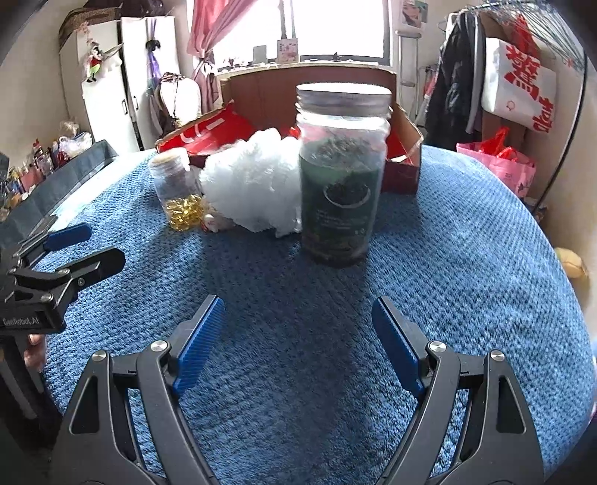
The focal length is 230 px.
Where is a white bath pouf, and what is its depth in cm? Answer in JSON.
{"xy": [257, 182], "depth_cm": 15.6}
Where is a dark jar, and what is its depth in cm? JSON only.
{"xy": [341, 175], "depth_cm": 13.0}
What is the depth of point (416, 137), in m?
0.22
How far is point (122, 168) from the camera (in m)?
0.45
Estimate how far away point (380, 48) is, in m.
1.25
